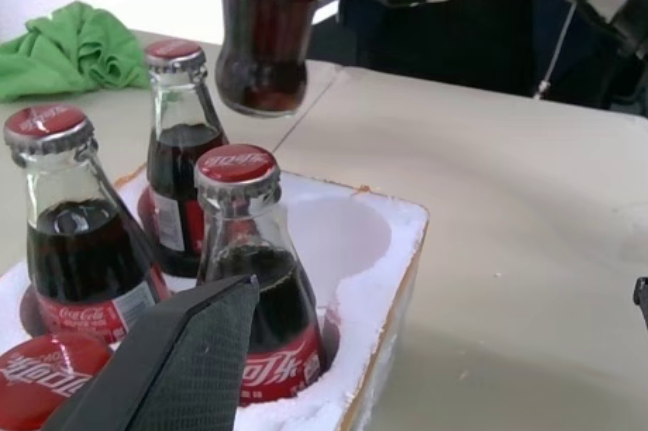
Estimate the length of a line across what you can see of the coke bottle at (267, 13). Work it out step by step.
Real size ≈ 4.9 cm
Edges: (224, 10), (311, 16)
Size in pixels = sqrt((311 - 224)^2 + (16 - 10)^2) = 87 px
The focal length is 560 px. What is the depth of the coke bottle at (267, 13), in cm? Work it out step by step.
Depth = focal length * real size / size in pixels = 560 * 4.9 / 87 = 31.5 cm
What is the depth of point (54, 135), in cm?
20.0
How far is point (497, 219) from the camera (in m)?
0.491
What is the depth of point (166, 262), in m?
0.305
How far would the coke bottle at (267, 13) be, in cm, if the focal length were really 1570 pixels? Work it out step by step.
Depth = focal length * real size / size in pixels = 1570 * 4.9 / 87 = 88.4 cm
